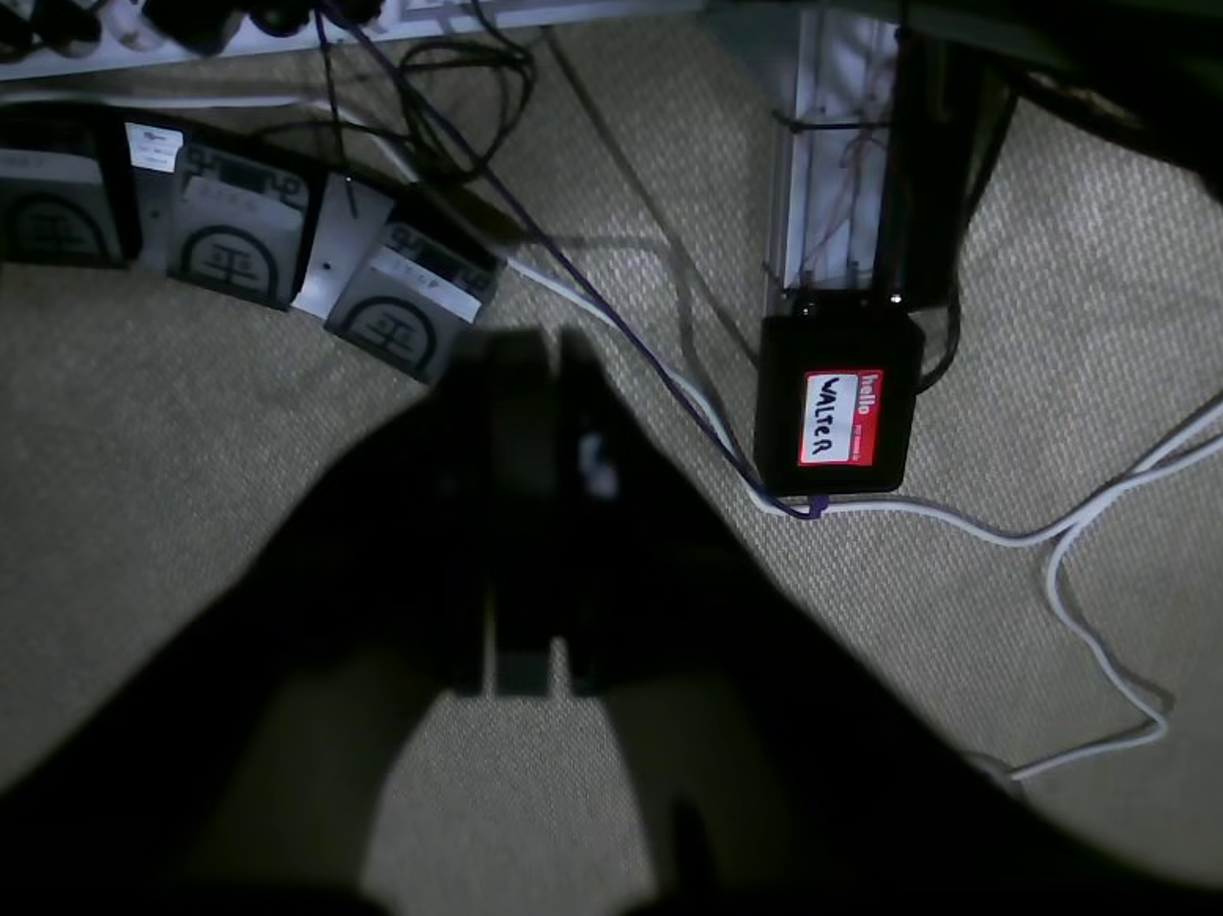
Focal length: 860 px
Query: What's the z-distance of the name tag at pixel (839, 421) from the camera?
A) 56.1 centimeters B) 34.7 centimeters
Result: A
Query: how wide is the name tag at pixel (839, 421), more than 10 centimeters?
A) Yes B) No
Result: B
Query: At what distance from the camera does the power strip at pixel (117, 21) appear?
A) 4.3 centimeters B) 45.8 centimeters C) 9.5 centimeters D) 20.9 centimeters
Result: B
